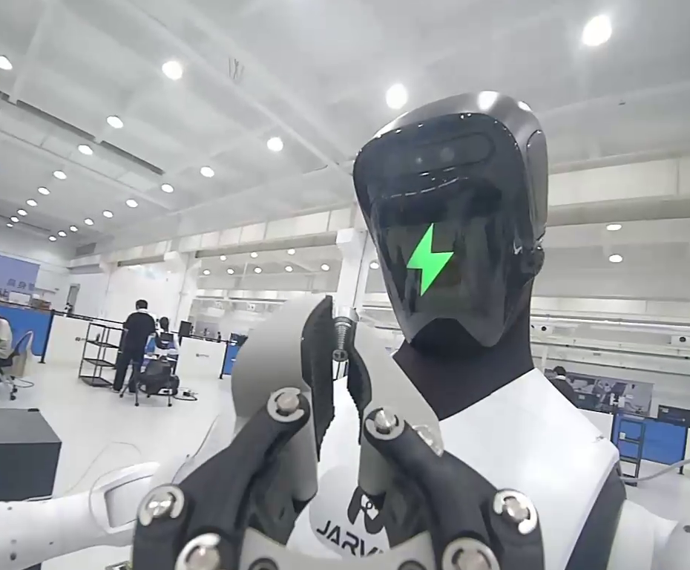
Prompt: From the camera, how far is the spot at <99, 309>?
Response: 666.9 cm

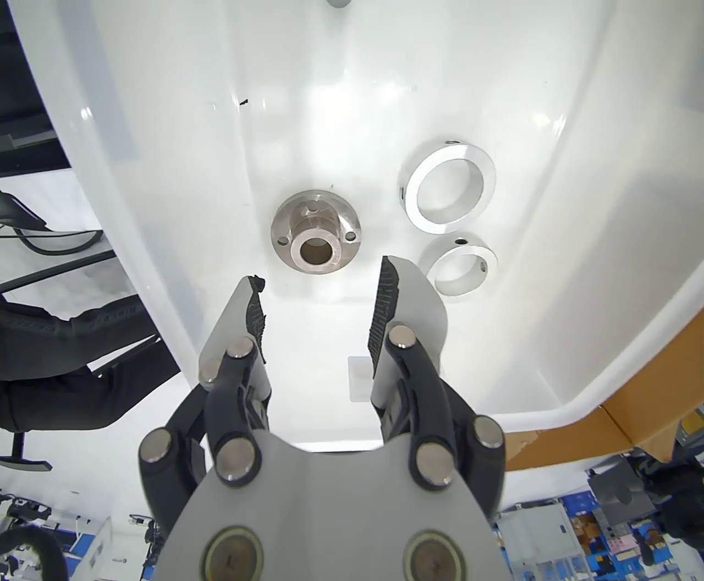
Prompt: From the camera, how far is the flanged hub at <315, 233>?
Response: 14.9 cm

